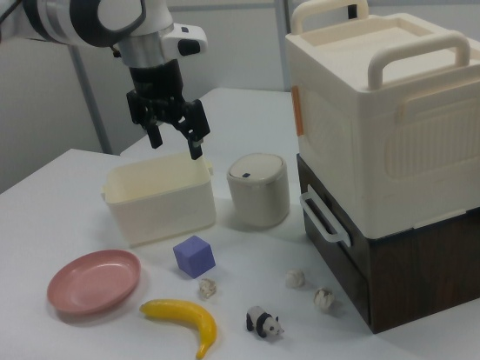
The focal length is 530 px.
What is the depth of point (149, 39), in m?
0.751
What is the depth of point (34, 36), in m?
0.718
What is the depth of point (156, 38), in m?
0.755
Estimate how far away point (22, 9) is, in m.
0.687
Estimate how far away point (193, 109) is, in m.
0.817
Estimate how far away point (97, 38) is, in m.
0.671
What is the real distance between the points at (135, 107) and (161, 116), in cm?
5.7
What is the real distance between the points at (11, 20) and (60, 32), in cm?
7.3
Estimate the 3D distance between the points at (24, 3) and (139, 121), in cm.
26.6
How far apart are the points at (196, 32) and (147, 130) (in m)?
0.202
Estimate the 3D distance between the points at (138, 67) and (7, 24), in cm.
18.0
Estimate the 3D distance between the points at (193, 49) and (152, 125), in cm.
18.0
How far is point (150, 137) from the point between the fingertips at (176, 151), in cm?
5.1
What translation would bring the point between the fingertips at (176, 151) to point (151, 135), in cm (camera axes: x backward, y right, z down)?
0.0, -4.3, -2.8
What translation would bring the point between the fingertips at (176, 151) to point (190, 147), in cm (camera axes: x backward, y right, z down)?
4.5, 3.1, -0.2
